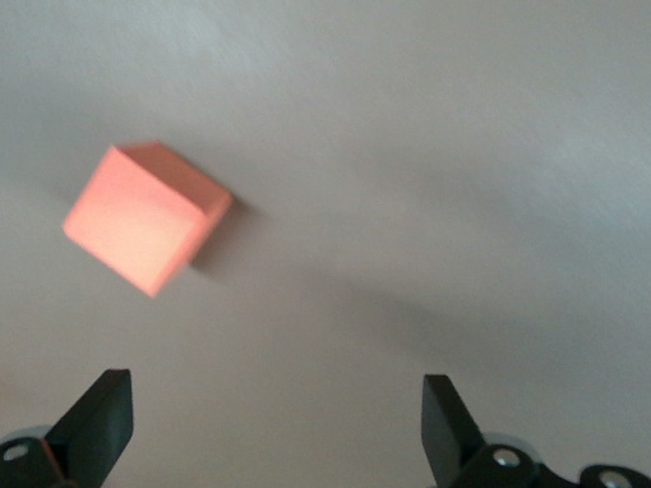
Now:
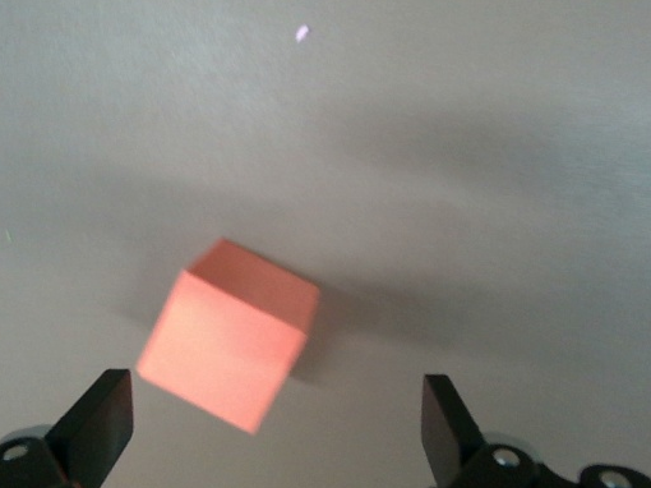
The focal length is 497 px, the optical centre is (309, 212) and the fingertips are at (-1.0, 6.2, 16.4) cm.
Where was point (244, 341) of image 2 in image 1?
[154, 213]
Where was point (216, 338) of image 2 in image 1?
[131, 207]
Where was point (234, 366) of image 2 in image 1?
[143, 232]
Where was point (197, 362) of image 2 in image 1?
[112, 225]
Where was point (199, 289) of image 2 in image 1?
[123, 163]
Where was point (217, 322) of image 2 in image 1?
[134, 193]
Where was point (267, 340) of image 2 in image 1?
[173, 214]
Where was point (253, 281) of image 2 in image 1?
[173, 172]
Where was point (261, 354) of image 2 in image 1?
[166, 225]
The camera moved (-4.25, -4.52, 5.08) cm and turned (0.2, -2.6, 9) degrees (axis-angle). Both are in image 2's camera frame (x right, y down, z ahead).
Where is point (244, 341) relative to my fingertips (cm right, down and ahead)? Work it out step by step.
In image 1: (154, 213)
Lens distortion: small
With the camera's turn undone = (154, 213) rotated by (-0.2, 2.6, -9) degrees = (180, 237)
Shift in y = 237 − 341 = -104 px
Pixels from centre = 237 − 212 = 25 px
Depth = (focal length × move down − pixels from centre × move ahead) ÷ shift = (497 × (-4.52) − 25 × 5.08) ÷ (-104) = (-2246.44 − 127) ÷ (-104) = -2373.44 ÷ (-104) = 22.8 cm
Right of the camera = (x − centre x) × depth ÷ focal length = (244 − 309) × 22.8 ÷ 497 = -3.0 cm
Down from the camera = (y − centre y) × depth ÷ focal length = (341 − 212) × 22.8 ÷ 497 = 5.9 cm
Offset = (right, down, depth) − fingertips = (-3.0, 5.9, 22.8) − (-1.0, 6.2, 16.4) = (-2.0, -0.3, 6.4) cm
Is that point where the fingertips would close? no
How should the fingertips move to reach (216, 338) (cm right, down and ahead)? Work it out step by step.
In image 1: (131, 207)
Lens distortion: small
With the camera's turn undone = (131, 207) rotated by (-0.2, 2.6, -9) degrees = (157, 235)
Shift in y = 235 − 338 = -103 px
Pixels from centre = 235 − 212 = 23 px
Depth = (focal length × move down − pixels from centre × move ahead) ÷ shift = (497 × (-4.52) − 23 × 5.08) ÷ (-103) = (-2246.44 − 116.84) ÷ (-103) = -2363.28 ÷ (-103) = 22.9 cm
Right of the camera = (x − centre x) × depth ÷ focal length = (216 − 309) × 22.9 ÷ 497 = -4.3 cm
Down from the camera = (y − centre y) × depth ÷ focal length = (338 − 212) × 22.9 ÷ 497 = 5.8 cm
Offset = (right, down, depth) − fingertips = (-4.3, 5.8, 22.9) − (-1.0, 6.2, 16.4) = (-3.3, -0.4, 6.5) cm
Is that point where the fingertips would close? no
